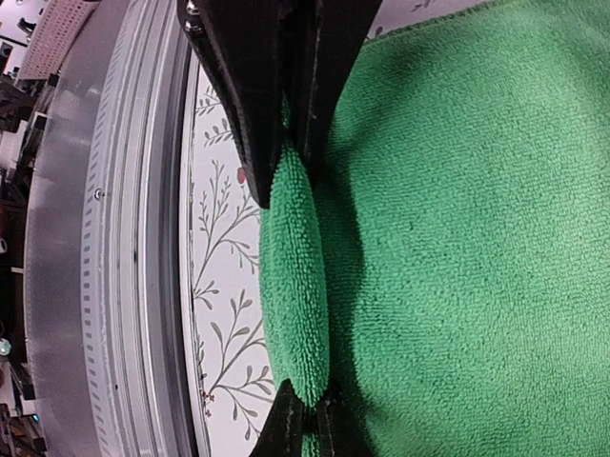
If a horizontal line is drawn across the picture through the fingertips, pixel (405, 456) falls below it.
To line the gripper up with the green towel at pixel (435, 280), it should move 3.2 cm to the right and 4.0 cm up.
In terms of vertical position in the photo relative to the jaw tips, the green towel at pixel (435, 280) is further up.
